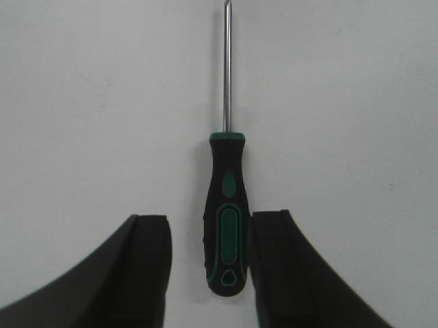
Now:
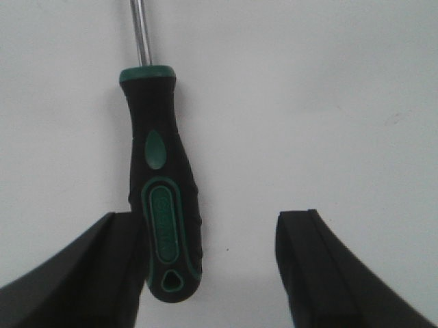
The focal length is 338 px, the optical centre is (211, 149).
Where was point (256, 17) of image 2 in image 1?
[298, 108]
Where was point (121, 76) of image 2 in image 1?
[211, 137]
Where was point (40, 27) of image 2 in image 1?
[161, 100]
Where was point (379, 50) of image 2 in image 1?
[380, 139]
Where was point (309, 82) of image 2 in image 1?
[331, 154]
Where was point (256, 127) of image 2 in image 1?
[292, 180]
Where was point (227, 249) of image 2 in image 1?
hidden
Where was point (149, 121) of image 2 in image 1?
[227, 166]
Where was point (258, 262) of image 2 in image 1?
hidden
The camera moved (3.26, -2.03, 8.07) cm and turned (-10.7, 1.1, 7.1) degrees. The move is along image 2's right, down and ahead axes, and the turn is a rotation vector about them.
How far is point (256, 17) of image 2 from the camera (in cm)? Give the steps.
Same point in image 1: (298, 108)
Lens distortion: small
Without the rotation = (298, 108) rotated by (10.7, -1.1, -7.1) degrees = (285, 31)
Disparity in x = 285 - 256 = 29 px
Pixels from centre = 285 - 211 = 74 px
Depth = (focal length * move right - pixels from centre * move ahead) / disparity = (338 * 3.26 - 74 * 8.07) / 29 = (1101.88 - 597.18) / 29 = 504.7 / 29 = 17.4 cm
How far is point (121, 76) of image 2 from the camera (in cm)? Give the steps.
Same point in image 1: (211, 137)
Lens distortion: small
Without the rotation = (211, 137) rotated by (10.7, -1.1, -7.1) degrees = (199, 73)
Disparity in x = 199 - 121 = 78 px
Pixels from centre = 199 - 211 = -12 px
Depth = (focal length * move right - pixels from centre * move ahead) / disparity = (338 * 3.26 - (-12) * 8.07) / 78 = (1101.88 - (-96.84)) / 78 = 1198.72 / 78 = 15.4 cm
